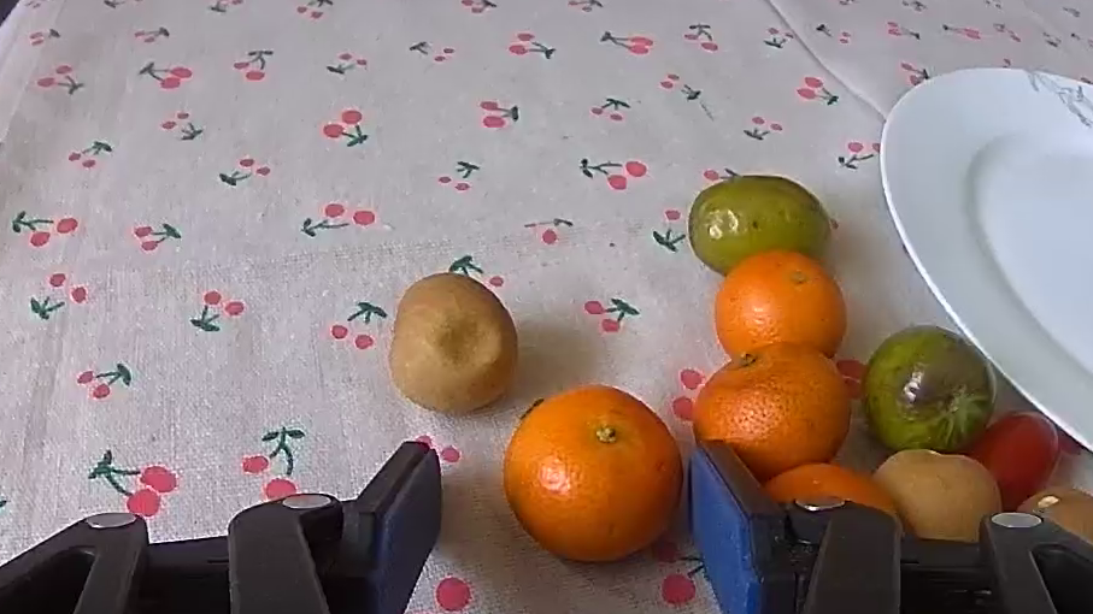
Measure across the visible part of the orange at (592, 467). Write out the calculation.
Actual size: about 3.2 cm
Opposite edges: (592, 385), (592, 564)
Size in the image = 564 - 385 = 179 px
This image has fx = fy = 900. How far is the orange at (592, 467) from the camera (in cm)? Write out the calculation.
Depth = focal length * actual size / size in the image = 900 * 3.2 / 179 = 16.1 cm
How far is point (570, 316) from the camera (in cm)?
21.0
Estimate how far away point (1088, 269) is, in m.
0.242
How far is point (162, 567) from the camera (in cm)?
8.8
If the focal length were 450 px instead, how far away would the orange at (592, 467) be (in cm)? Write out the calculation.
Depth = focal length * actual size / size in the image = 450 * 3.2 / 179 = 8.0 cm
